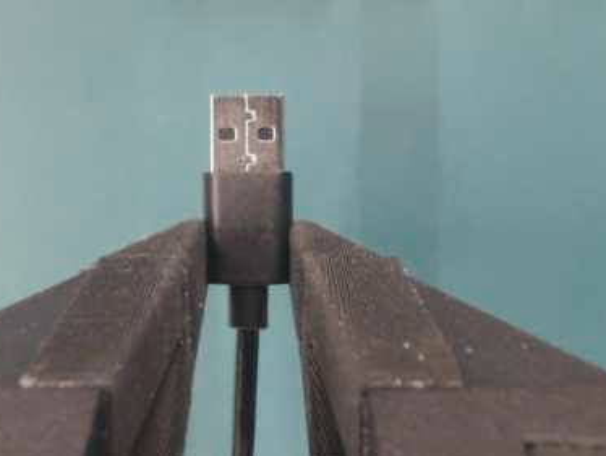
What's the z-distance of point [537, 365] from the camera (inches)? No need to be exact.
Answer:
4
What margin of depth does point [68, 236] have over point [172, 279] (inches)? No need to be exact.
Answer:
3
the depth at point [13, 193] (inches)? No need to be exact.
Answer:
8
